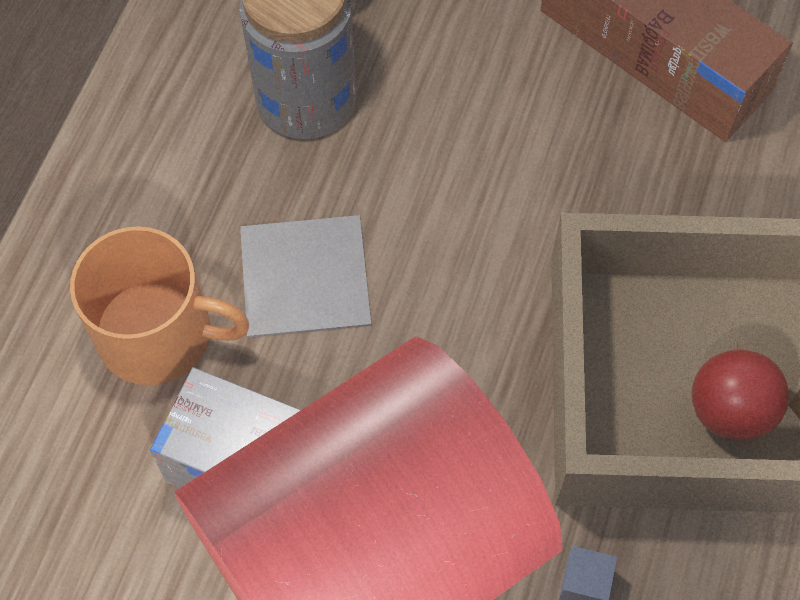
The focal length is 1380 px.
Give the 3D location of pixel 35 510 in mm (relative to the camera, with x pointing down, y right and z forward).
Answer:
(152, -264, 1001)

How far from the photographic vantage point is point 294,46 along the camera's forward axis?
3.328ft

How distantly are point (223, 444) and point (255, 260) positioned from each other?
0.189 meters

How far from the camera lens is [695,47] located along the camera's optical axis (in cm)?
108.1

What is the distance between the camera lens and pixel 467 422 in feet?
1.540

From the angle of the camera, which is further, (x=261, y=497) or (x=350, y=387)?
(x=350, y=387)

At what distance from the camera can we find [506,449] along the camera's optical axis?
0.468 m

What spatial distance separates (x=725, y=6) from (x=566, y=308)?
29.9 centimetres

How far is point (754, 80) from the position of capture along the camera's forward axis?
106.8cm

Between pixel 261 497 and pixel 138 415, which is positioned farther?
pixel 138 415

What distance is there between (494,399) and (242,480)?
58.0cm

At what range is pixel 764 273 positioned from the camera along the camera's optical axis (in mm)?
1067

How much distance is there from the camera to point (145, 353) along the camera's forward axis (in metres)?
0.988

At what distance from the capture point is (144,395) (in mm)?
1038

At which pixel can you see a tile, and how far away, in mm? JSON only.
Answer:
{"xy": [304, 276], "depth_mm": 1076}

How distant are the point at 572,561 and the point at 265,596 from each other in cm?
53.9

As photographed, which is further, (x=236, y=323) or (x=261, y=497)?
(x=236, y=323)

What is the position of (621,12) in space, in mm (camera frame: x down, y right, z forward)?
(-229, 176, 1103)
